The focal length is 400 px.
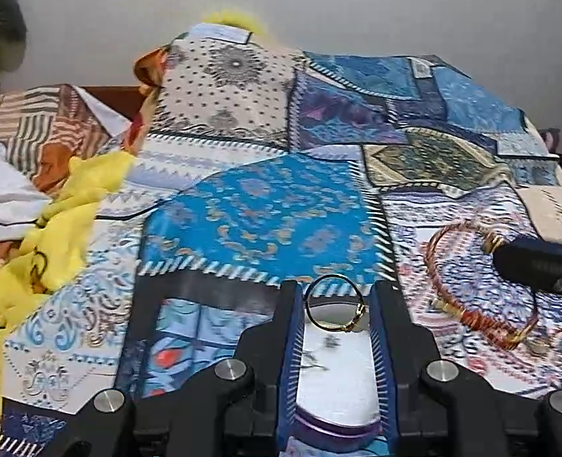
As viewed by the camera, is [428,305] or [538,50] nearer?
[428,305]

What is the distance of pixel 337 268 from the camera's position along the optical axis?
0.347m

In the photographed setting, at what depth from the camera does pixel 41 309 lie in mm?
287

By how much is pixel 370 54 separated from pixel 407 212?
128.3cm

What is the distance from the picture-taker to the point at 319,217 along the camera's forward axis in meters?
0.386

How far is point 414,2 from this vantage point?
1327 mm

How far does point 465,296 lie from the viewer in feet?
0.950

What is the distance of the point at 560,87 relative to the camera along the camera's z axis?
5.201 ft

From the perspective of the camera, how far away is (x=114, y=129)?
91.0 centimetres

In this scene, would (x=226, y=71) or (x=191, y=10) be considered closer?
(x=226, y=71)

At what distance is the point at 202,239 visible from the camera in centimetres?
33.1

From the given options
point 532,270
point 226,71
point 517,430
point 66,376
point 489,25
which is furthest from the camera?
point 489,25

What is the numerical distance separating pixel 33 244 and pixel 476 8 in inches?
66.87

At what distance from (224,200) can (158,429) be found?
12.36 inches

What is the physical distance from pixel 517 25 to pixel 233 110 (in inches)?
59.51

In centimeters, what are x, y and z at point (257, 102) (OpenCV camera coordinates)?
(-4.1, -20.0, 62.4)

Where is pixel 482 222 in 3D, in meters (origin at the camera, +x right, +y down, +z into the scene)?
(0.200, -0.004, 0.366)

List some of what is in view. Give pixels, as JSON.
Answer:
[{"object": "gold clasp", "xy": [336, 305]}]
